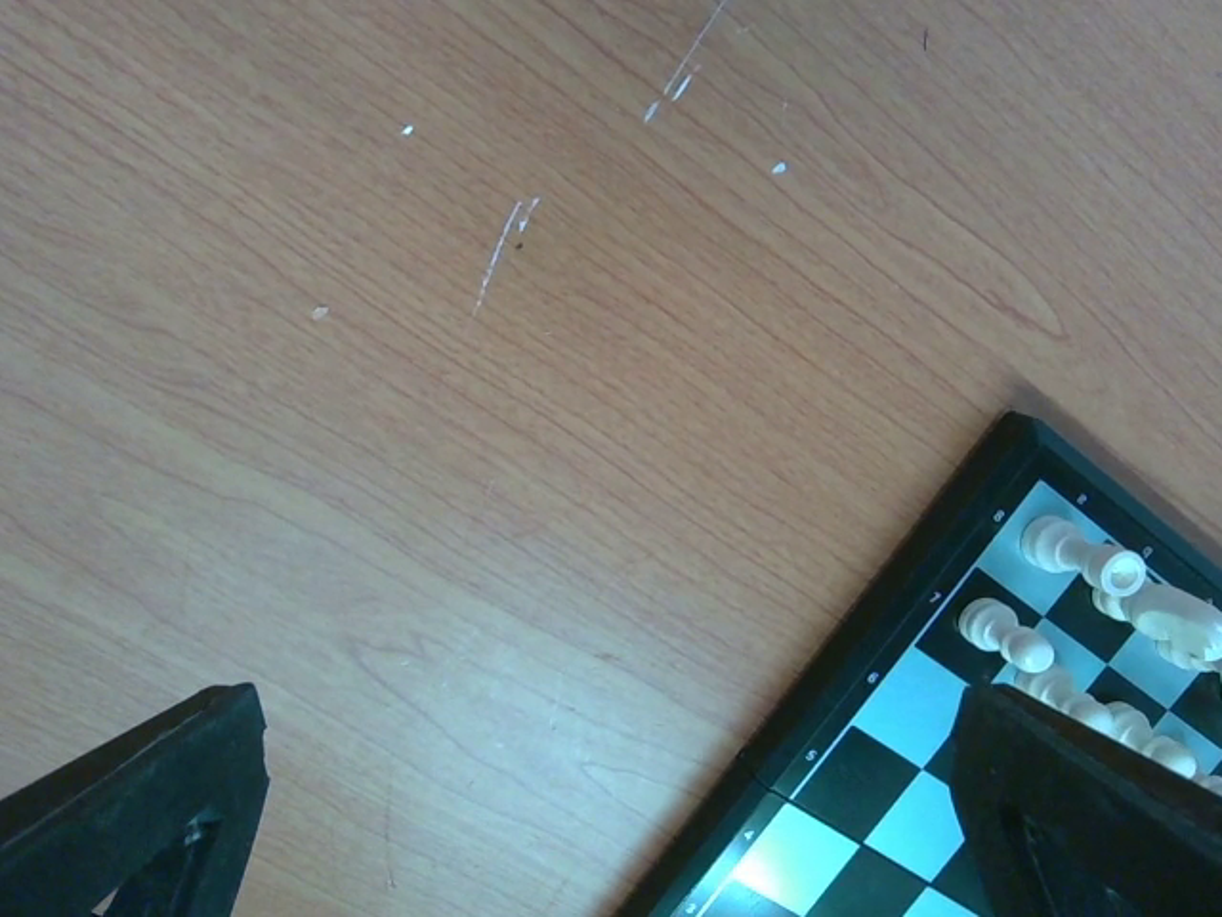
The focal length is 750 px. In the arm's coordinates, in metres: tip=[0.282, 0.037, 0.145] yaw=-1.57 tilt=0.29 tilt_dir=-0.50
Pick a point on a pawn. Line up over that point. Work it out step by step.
Pawn: pixel (990, 625)
Going straight down, the gripper lands at: (547, 497)
Error right in the image ≈ 0.133 m
Error up in the image ≈ -0.039 m
Image right, in the arm's axes = (cos(yaw), sin(yaw)) = (cos(-1.57), sin(-1.57)) = (0.001, -1.000)
Image up, in the arm's axes = (-sin(yaw), cos(yaw)) = (1.000, 0.001)
Move = error right × image right + error up × image up = 0.133 × (0.001, -1.000) + (-0.039) × (1.000, 0.001) = (-0.039, -0.133) m
New position = tip + move = (0.282, 0.037) + (-0.039, -0.133) = (0.243, -0.096) m
Distance to move = √((-0.039)² + (-0.133)²) = 0.139 m
Lined up to begin with (within 0.02 m)? 0.139 ≥ 0.02, so no
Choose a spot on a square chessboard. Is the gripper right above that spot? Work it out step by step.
Square chessboard: pixel (829, 820)
Going straight down, the gripper lands at: (547, 497)
Error right in the image ≈ 0.090 m
Error up in the image ≈ -0.108 m
Image right, in the arm's axes = (cos(yaw), sin(yaw)) = (cos(-1.57), sin(-1.57)) = (0.001, -1.000)
Image up, in the arm's axes = (-sin(yaw), cos(yaw)) = (1.000, 0.001)
Move = error right × image right + error up × image up = 0.090 × (0.001, -1.000) + (-0.108) × (1.000, 0.001) = (-0.108, -0.090) m
New position = tip + move = (0.282, 0.037) + (-0.108, -0.090) = (0.174, -0.053) m
Distance to move = √((-0.108)² + (-0.090)²) = 0.141 m
Lined up (within 0.02 m)? 0.141 ≥ 0.02, so no
